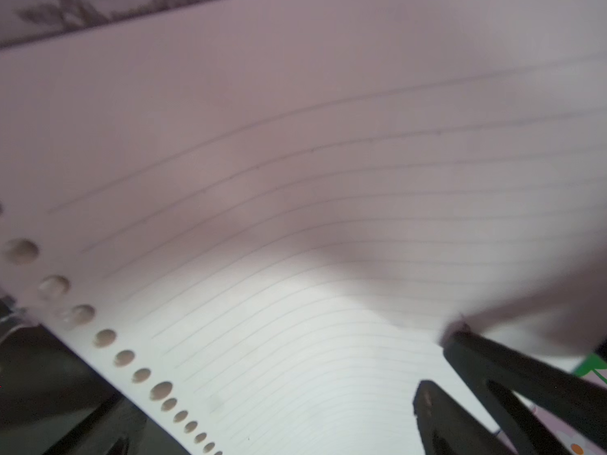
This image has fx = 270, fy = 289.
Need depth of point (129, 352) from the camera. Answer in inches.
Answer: 3.1 in.
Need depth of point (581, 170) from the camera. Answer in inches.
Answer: 3.1 in.
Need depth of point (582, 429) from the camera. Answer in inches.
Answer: 3.0 in.
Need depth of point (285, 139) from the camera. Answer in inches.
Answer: 2.9 in.
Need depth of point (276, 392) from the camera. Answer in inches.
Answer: 4.7 in.
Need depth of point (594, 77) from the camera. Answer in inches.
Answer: 2.6 in.
